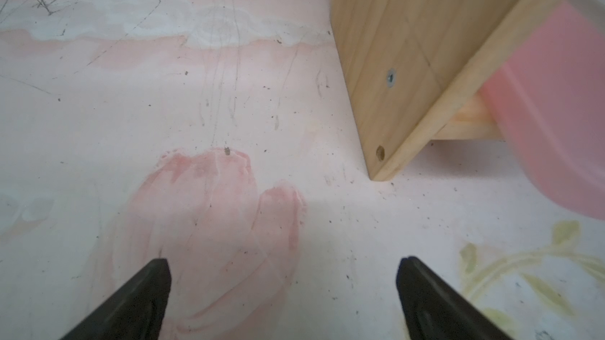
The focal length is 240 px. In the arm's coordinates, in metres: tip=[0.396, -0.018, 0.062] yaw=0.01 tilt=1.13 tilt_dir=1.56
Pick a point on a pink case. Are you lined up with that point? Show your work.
Pink case: at (565, 148)
Going straight down, the gripper lands at: (280, 289)
Error right in the picture ~ 0.110 m
Error up in the picture ~ 0.035 m
Picture right, in the arm's axes = (cos(yaw), sin(yaw)) = (cos(0.01), sin(0.01)) = (1.000, 0.010)
Picture up, in the arm's axes = (-sin(yaw), cos(yaw)) = (-0.010, 1.000)
Move = error right * picture right + error up * picture up = 0.110 * (1.000, 0.010) + 0.035 * (-0.010, 1.000) = (0.110, 0.036) m
New position = tip + move = (0.396, -0.018) + (0.110, 0.036) = (0.506, 0.018) m
Length of the move = sqrt(0.110**2 + 0.036**2) = 0.116 m
Lined up (within 0.02 m)? 0.116 >= 0.02, so no
